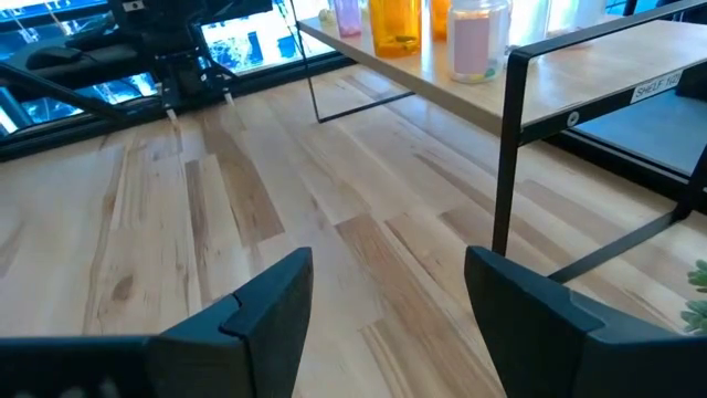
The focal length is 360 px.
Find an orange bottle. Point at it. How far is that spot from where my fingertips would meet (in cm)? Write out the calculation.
Where the fingertips would meet: at (395, 261), depth ~ 10.9 cm
Orange bottle: at (396, 27), depth ~ 27.3 cm
Forward = object depth - fingertip depth = 27.3 - 10.9 = 16.4 cm
Right of the fingertips ~ 1.7 cm
Down from the fingertips ~ -15.1 cm
Distance = sqrt(forward**2 + right**2 + down**2) = sqrt(16.4**2 + 1.7**2 + (-15.1)**2) = 22.4 cm
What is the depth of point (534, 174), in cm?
37.9
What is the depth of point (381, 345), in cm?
24.7
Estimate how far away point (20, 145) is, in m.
0.589
